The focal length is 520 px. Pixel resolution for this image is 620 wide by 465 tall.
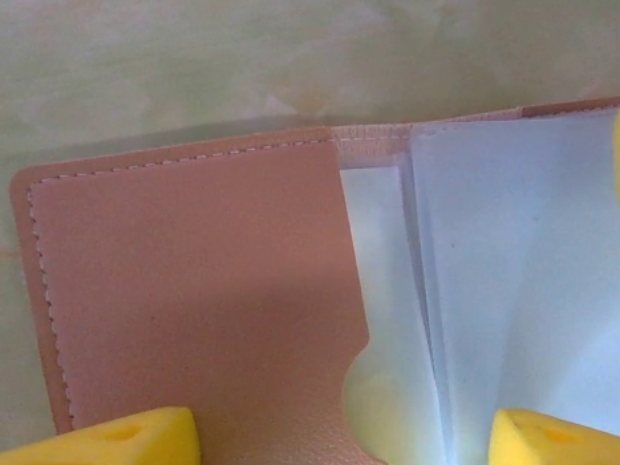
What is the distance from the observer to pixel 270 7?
113 mm

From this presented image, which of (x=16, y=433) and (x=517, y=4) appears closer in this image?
(x=16, y=433)

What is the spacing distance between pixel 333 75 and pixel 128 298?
0.06 meters

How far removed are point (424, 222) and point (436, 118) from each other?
2.4 cm

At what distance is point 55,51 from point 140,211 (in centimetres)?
3.8

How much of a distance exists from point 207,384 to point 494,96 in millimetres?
87

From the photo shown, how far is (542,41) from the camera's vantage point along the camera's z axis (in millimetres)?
120

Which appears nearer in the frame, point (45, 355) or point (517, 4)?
point (45, 355)

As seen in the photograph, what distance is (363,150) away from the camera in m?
0.11

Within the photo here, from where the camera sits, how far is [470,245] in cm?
10.7

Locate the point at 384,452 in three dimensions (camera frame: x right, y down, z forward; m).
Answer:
(0.015, 0.043, 0.101)

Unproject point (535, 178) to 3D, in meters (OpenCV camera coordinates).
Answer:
(0.049, -0.012, 0.110)

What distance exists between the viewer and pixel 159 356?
9.8 centimetres

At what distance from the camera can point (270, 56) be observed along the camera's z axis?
111 millimetres

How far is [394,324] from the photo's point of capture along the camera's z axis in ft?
0.34

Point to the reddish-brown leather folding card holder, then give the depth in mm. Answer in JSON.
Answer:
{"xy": [187, 279], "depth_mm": 100}

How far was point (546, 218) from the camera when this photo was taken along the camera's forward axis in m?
0.11
